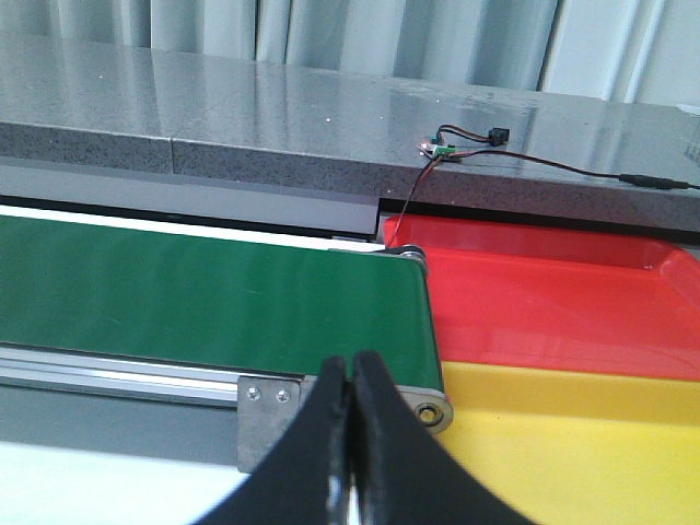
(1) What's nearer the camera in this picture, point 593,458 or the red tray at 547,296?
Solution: Point 593,458.
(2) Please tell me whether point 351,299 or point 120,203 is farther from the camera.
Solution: Point 120,203.
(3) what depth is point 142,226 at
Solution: ~584 millimeters.
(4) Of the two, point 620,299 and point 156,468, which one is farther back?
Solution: Point 620,299.
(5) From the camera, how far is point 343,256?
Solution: ~411 millimeters.
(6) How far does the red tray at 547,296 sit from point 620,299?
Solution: ~76 millimeters.
